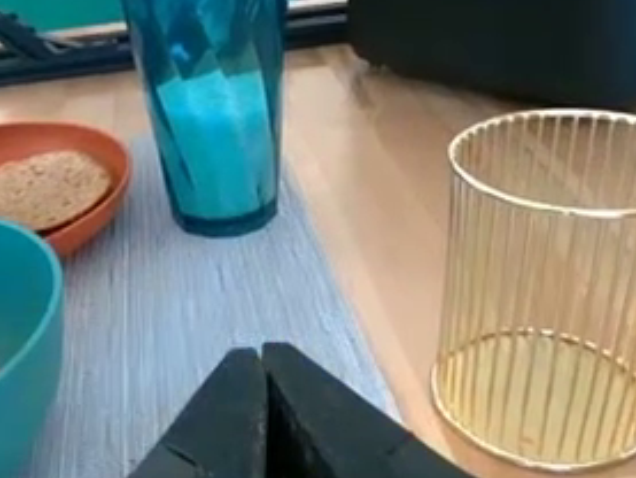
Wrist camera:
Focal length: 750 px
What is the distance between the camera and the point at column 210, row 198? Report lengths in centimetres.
It's roughly 41.1 centimeters from the lens.
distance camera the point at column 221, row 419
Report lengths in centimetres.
Around 8.0 centimeters.
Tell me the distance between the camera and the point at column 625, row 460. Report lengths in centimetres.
I'd estimate 28.4 centimeters.
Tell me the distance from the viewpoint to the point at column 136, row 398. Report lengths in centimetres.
That's 30.8 centimeters.
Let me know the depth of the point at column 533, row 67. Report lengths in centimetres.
The camera is 55.1 centimeters from the point at column 533, row 67.
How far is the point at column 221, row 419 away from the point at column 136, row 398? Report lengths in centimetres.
They're about 24.2 centimeters apart.
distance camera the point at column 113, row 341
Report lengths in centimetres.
It's about 34.2 centimeters away.
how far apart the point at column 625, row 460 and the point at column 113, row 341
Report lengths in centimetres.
Roughly 21.2 centimeters.
